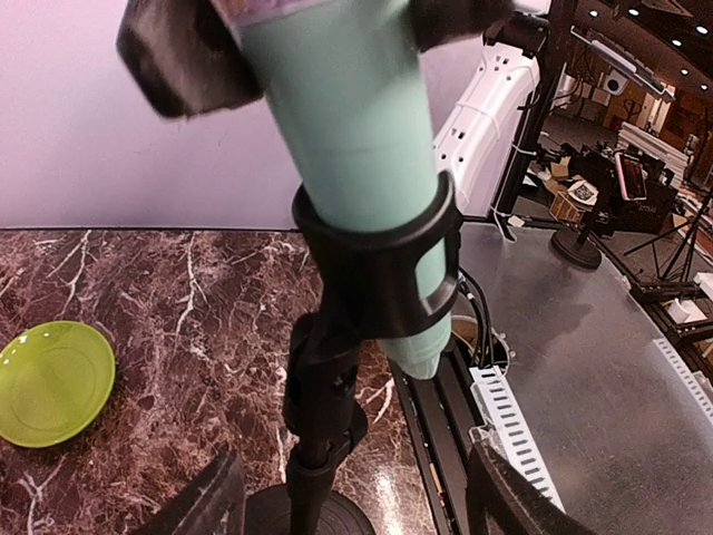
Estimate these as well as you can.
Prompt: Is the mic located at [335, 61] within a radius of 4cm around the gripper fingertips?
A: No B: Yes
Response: A: No

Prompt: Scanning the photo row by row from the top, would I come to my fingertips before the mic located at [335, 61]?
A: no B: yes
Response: A: no

